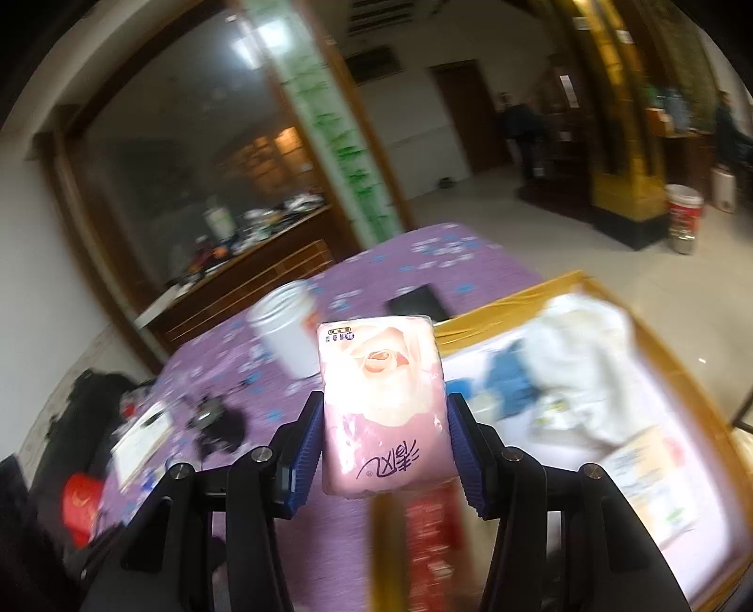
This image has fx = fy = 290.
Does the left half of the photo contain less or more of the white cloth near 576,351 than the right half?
less
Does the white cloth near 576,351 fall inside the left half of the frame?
no
